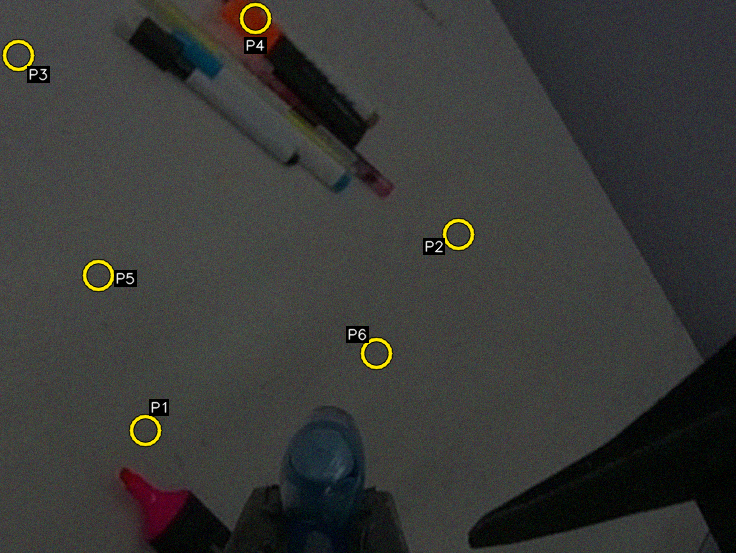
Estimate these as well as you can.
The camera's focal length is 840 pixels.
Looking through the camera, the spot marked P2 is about 0.545 metres away.
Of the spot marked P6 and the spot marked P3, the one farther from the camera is the spot marked P6.
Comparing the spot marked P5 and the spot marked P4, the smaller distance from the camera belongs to the spot marked P5.
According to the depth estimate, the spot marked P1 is 0.350 metres from the camera.
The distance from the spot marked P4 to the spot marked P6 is 0.198 metres.
